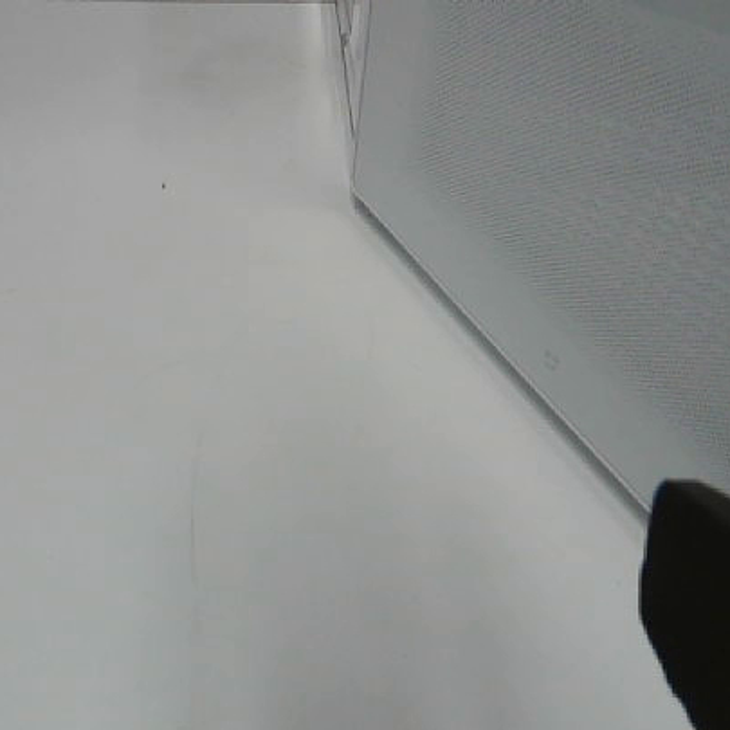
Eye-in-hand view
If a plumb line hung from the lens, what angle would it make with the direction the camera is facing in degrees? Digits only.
41
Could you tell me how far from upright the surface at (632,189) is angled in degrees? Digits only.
0
